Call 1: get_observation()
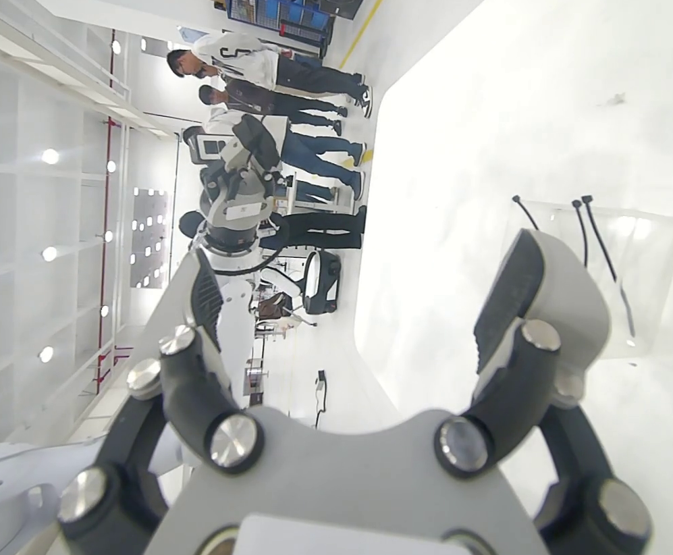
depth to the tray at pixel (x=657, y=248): 0.2 m.
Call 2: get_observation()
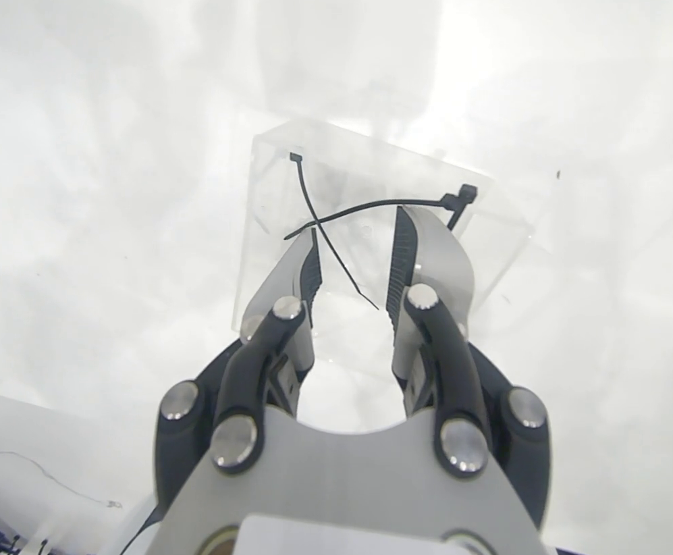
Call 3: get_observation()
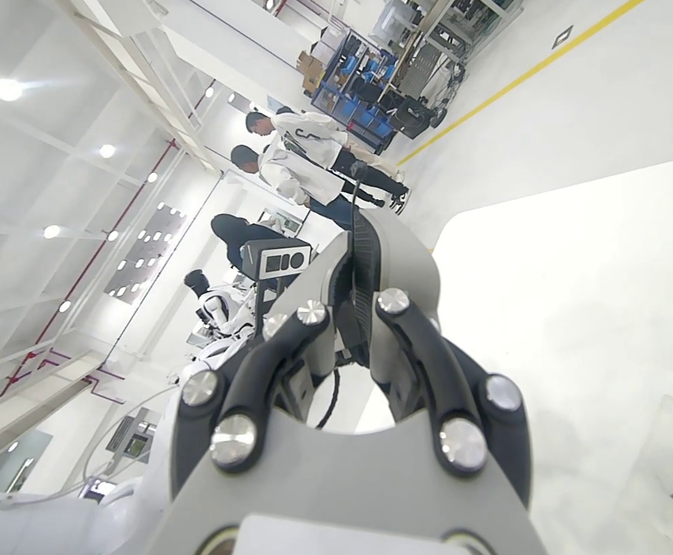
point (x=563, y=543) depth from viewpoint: 0.3 m.
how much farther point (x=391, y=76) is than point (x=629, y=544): 3.4 m.
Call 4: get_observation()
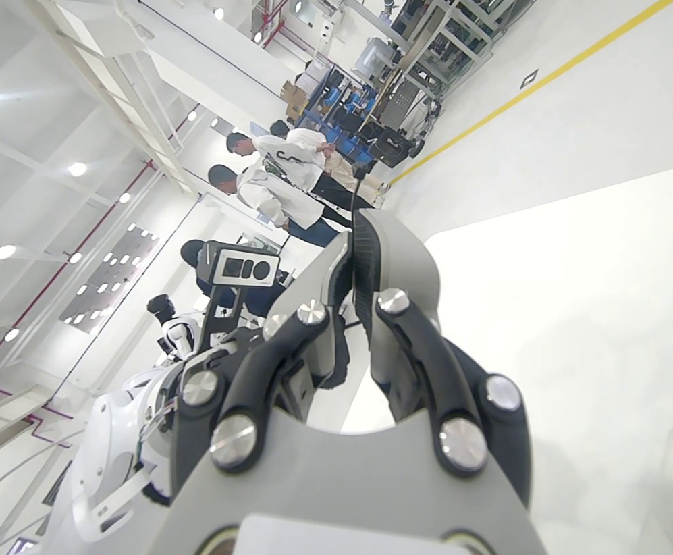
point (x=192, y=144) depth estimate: 6.6 m.
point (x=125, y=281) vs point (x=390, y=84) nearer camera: Point (x=390, y=84).
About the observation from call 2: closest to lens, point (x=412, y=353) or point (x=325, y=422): Point (x=412, y=353).
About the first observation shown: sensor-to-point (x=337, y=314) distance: 3.5 m.
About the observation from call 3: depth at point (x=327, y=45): 4.1 m.
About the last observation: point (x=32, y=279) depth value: 5.7 m.
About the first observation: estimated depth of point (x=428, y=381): 0.4 m.
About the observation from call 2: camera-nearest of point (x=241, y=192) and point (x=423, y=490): Point (x=423, y=490).
